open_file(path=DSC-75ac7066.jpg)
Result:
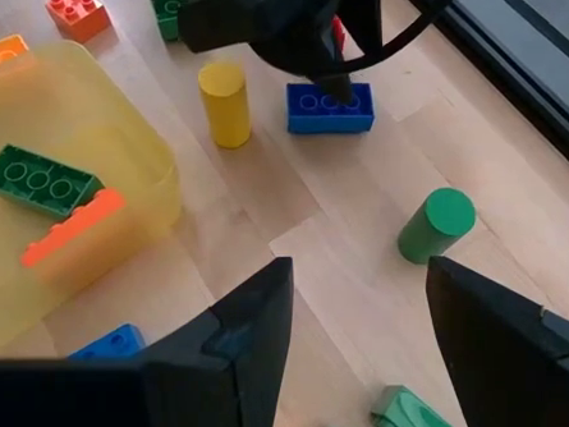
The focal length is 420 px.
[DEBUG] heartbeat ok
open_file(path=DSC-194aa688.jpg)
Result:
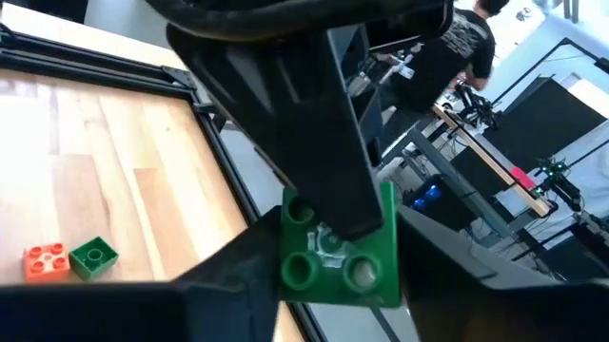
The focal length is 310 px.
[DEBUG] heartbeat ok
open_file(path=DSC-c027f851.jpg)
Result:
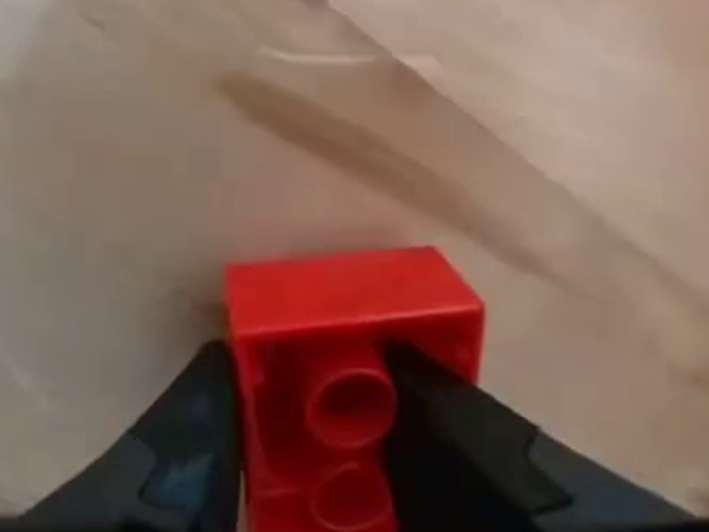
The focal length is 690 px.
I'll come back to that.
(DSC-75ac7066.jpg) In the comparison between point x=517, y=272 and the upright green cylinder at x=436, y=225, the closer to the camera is the upright green cylinder at x=436, y=225.
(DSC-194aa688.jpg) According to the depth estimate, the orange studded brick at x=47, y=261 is 30.1 centimetres from the camera.
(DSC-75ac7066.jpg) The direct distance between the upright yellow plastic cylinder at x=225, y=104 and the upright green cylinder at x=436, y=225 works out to 15.0 centimetres.
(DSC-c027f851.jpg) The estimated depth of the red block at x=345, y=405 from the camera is 9.2 centimetres.
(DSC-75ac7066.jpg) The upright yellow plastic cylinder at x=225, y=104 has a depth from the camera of 26.8 centimetres.
